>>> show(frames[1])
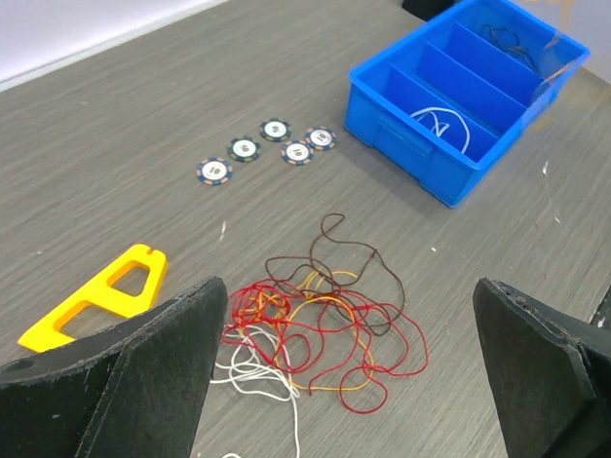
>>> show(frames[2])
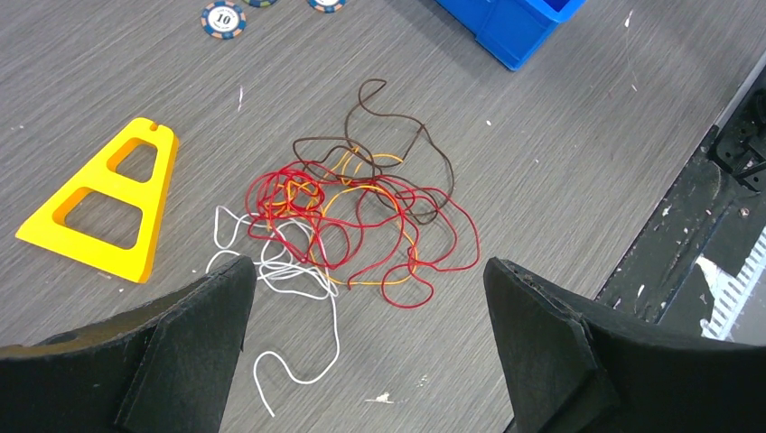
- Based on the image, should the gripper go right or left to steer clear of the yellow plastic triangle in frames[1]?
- Right.
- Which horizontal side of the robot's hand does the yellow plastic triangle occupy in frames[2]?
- Left.
